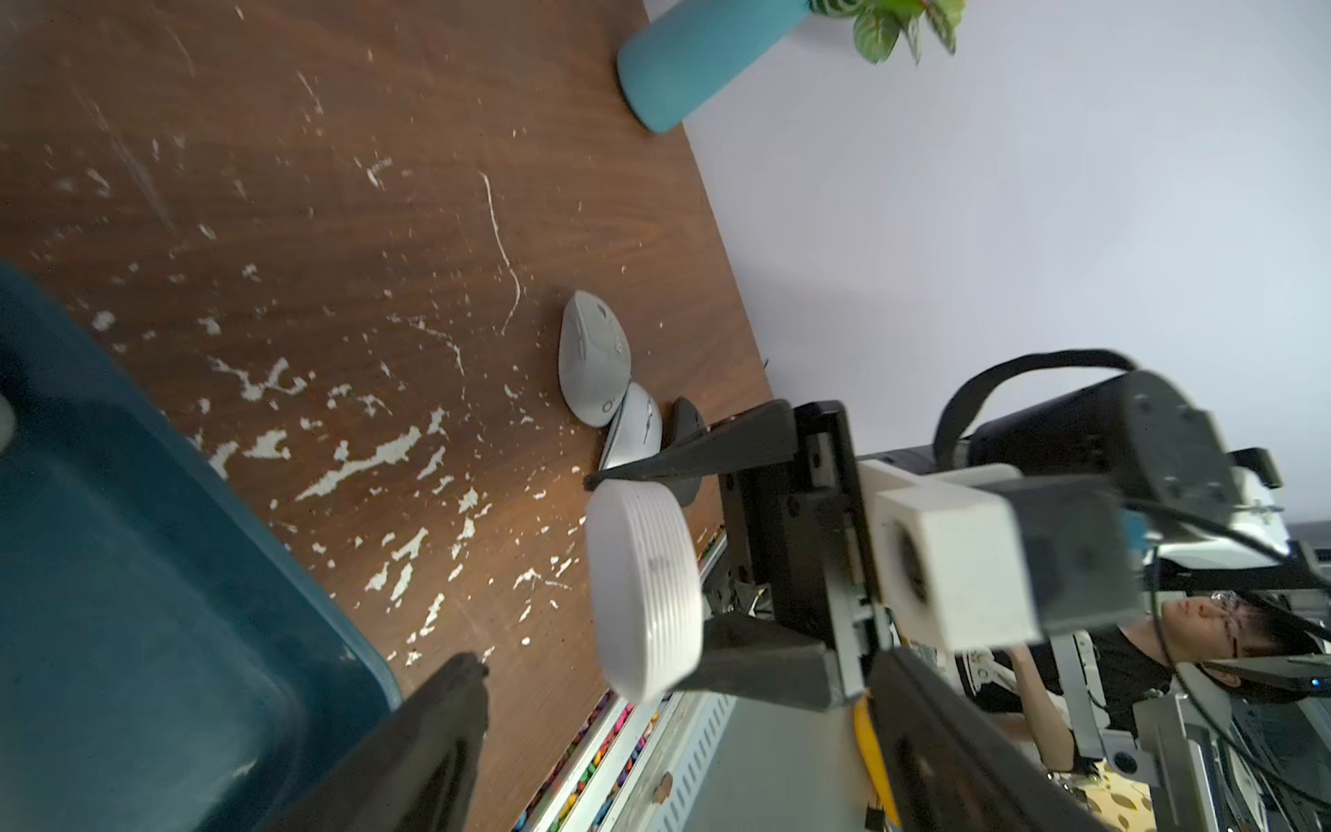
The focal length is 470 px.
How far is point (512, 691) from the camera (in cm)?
29.3
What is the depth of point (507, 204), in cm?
36.9
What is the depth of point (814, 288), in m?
0.70
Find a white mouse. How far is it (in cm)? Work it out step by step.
Position in the image: (593, 344)
Edge pixels: (594, 296), (594, 426)
Size in pixels = 426 - 296 = 130 px
Real size: about 10.3 cm
Depth = focal length * real size / size in pixels = 470 * 10.3 / 130 = 37.2 cm
